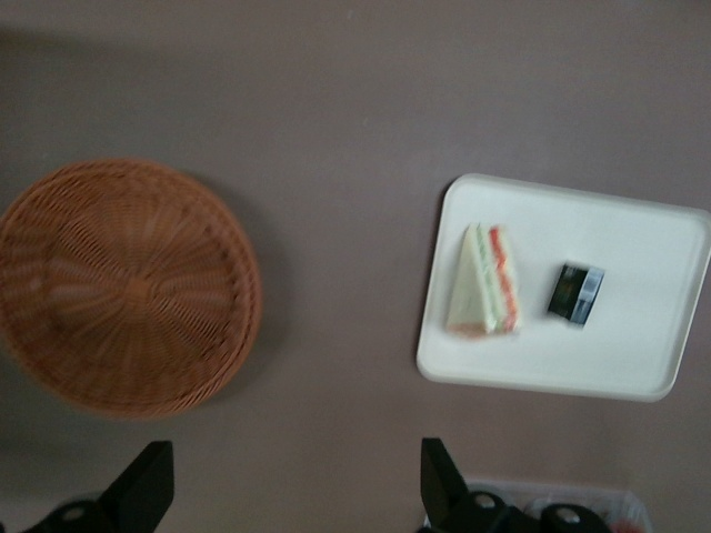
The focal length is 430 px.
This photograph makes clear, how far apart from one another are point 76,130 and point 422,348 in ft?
1.62

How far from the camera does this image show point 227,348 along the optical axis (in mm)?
515

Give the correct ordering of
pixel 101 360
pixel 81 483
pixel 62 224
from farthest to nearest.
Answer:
1. pixel 81 483
2. pixel 101 360
3. pixel 62 224

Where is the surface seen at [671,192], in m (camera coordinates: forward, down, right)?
(0.567, -0.105, 0.414)

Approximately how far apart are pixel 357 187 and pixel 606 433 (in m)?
0.50

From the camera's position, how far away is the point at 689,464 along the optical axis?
0.64 metres

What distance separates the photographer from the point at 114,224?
1.626 feet

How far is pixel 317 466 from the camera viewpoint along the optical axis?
0.59 meters

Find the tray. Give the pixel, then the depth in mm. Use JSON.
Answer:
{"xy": [622, 365], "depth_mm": 603}

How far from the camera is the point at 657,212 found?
1.868ft

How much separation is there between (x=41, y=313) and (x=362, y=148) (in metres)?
0.42

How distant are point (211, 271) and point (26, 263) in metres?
0.20

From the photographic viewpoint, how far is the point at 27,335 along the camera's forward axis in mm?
483

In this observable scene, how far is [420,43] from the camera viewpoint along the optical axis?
50.9 centimetres

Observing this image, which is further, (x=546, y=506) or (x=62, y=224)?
(x=546, y=506)

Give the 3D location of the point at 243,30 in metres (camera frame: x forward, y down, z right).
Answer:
(0.490, -0.277, -0.131)

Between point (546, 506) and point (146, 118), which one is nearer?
point (146, 118)

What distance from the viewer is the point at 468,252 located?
0.55 metres
